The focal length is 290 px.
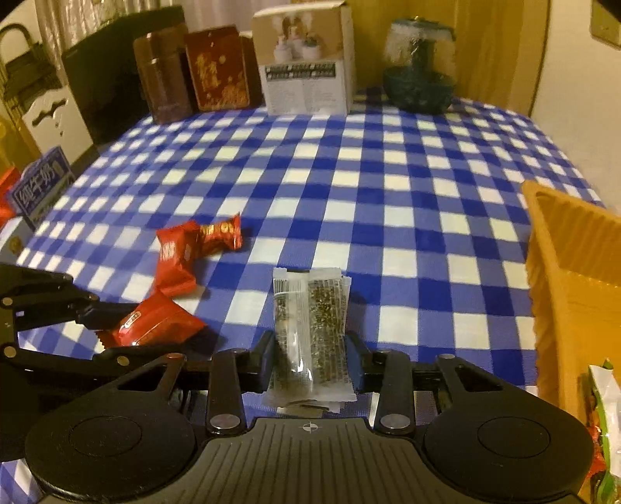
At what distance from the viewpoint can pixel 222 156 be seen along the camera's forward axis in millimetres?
358

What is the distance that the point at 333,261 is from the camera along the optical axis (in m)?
0.230

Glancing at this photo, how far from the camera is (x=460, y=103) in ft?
1.455

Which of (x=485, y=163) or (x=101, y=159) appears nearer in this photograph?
(x=485, y=163)

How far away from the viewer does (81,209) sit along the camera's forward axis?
0.319 metres

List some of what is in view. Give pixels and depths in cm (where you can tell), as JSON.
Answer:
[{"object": "white box", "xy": [307, 62], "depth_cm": 34.9}, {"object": "orange tray", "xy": [571, 279]}, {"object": "dark glass jar", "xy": [419, 70]}, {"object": "blue carton", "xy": [41, 186]}]

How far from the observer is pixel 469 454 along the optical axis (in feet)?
0.138

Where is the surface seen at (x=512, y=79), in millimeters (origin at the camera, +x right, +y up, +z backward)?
(415, 385, -386)

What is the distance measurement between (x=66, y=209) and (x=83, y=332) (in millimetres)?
260

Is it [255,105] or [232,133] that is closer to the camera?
[232,133]

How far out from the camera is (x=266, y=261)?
0.775 feet

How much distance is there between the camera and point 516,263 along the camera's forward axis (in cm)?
21.2

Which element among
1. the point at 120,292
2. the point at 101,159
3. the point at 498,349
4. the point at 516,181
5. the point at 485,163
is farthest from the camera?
the point at 101,159

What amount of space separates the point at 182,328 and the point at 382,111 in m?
0.434

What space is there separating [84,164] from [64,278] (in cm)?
142.8

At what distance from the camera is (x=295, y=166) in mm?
324

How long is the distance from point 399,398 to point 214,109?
0.556 metres

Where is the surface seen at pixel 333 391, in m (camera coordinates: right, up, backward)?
(0.011, -0.058, -0.128)
